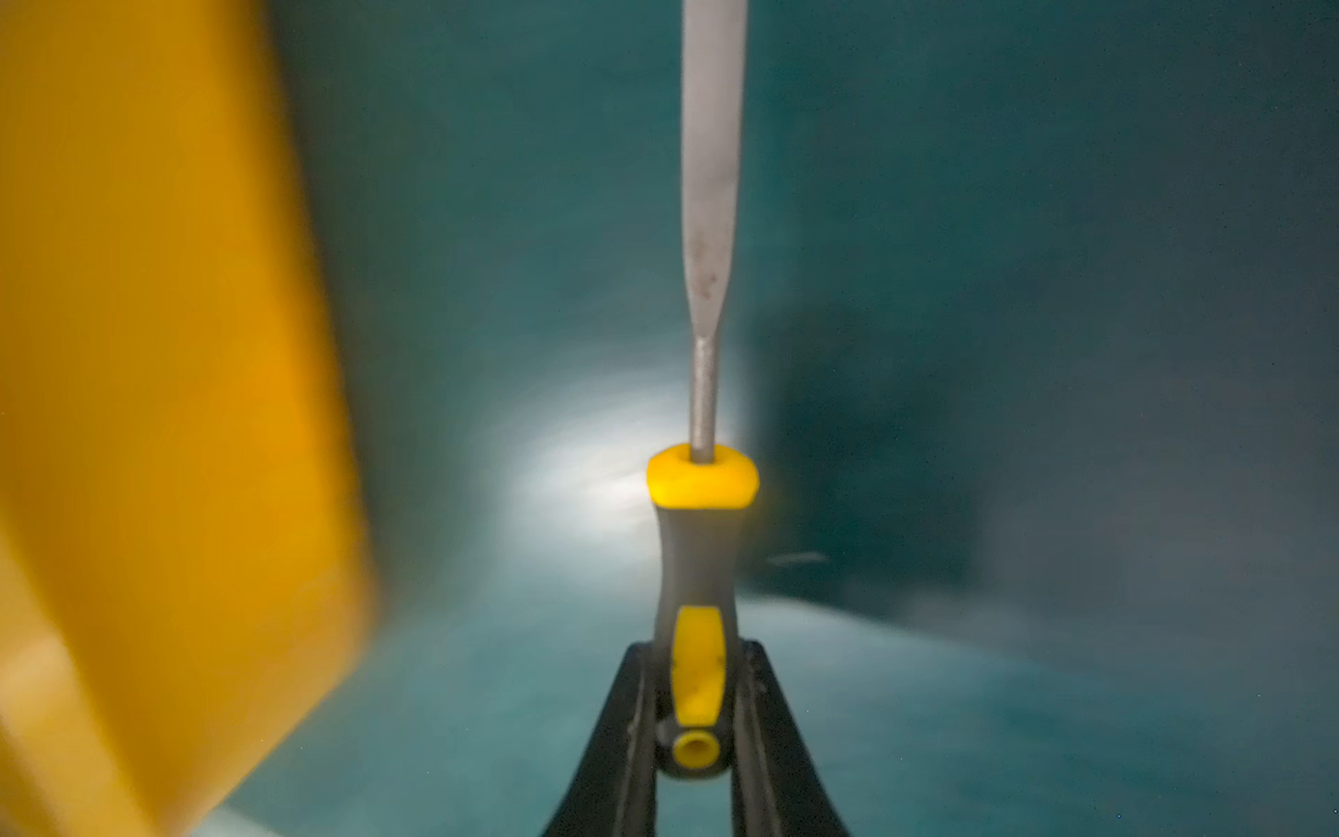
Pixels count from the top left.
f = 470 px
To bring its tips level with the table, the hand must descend 26 millimeters.
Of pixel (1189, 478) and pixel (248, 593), pixel (1189, 478) is lower.
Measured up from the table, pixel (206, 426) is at 42 millimeters.
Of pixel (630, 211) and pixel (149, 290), pixel (149, 290) is higher.
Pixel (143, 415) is 50 millimeters above the table.
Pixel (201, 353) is 39 millimeters above the table.
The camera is 97 millimeters above the table.
